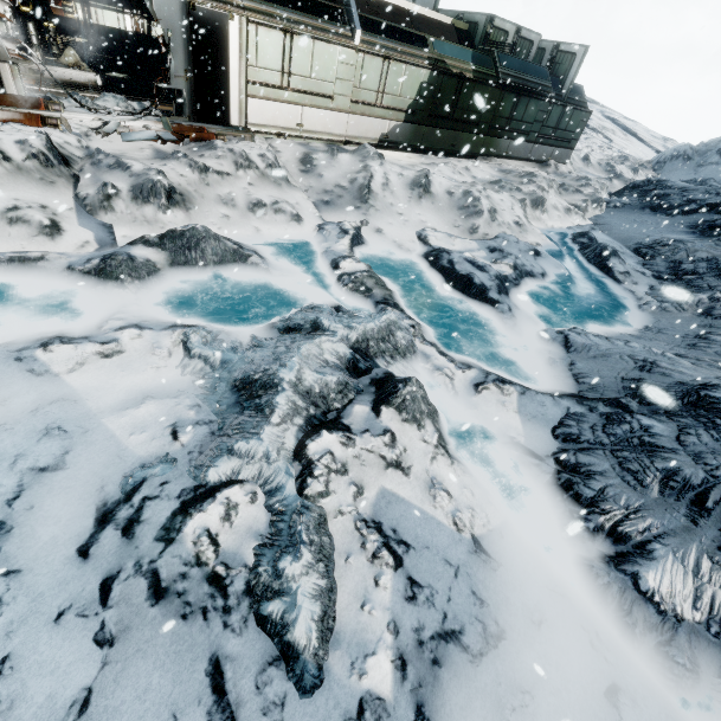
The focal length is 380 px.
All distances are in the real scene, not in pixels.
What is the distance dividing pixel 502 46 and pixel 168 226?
17766mm

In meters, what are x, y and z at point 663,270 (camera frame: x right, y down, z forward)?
(9.71, -2.89, 12.04)

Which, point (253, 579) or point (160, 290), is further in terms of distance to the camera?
point (160, 290)

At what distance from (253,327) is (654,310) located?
32.9 feet

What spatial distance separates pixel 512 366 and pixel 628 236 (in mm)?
12293

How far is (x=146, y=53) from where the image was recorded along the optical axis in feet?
52.1

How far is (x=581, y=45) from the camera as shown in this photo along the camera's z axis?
17.3m

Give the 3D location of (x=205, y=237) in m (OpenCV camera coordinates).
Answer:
(-2.93, -2.33, 7.14)

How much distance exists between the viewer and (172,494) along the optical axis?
3.53 metres

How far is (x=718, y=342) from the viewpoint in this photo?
7.73 meters

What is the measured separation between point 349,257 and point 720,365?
7.27 meters

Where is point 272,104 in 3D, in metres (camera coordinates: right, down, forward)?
(-2.80, -8.16, 11.98)

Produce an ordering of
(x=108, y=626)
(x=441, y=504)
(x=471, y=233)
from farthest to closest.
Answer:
(x=471, y=233) → (x=441, y=504) → (x=108, y=626)

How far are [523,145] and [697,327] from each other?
1375cm

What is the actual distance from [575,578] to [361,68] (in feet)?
49.4

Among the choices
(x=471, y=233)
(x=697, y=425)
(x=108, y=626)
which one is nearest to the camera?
(x=108, y=626)

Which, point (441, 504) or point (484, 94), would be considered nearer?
point (441, 504)

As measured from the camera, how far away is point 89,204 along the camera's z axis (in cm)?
732

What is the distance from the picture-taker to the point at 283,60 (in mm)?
11387

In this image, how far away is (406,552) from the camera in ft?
11.8

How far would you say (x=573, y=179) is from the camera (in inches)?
745

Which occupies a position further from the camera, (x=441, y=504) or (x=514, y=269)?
(x=514, y=269)

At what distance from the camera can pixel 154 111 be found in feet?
36.7
